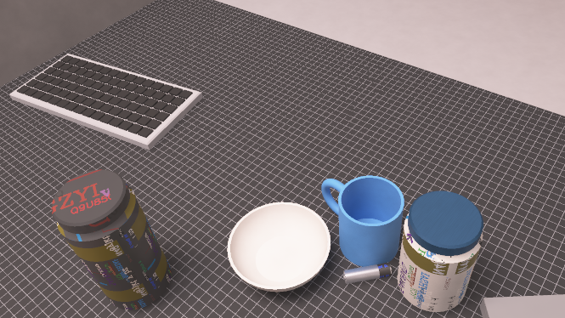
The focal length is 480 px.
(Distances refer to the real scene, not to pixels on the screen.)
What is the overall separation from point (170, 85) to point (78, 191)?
1.212 ft

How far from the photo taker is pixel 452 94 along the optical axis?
712 mm

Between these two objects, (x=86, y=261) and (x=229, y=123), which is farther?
(x=229, y=123)

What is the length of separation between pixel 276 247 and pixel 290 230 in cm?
2.5

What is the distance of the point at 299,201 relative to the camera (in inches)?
23.50

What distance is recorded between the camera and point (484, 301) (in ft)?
1.514

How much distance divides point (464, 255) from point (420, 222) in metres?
0.046

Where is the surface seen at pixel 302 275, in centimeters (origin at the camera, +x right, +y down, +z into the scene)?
(2.2, 12.6, 51.5)

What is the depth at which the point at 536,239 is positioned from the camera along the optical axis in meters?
0.525

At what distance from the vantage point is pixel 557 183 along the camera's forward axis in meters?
0.576

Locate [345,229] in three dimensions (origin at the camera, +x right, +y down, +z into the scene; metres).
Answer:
(0.066, 0.074, 0.498)

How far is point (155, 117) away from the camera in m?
0.715

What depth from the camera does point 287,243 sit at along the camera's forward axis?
0.550m

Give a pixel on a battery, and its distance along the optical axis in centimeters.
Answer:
[367,273], 50.3 centimeters

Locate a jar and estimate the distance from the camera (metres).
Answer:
[439,250], 0.404 metres

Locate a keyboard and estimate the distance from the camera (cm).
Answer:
(109, 99), 75.9 cm

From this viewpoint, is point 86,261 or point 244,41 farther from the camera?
point 244,41

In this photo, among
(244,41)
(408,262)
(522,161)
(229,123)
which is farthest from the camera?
(244,41)

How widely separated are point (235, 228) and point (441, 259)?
0.227 metres

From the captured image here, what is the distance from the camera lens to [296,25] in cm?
254.3
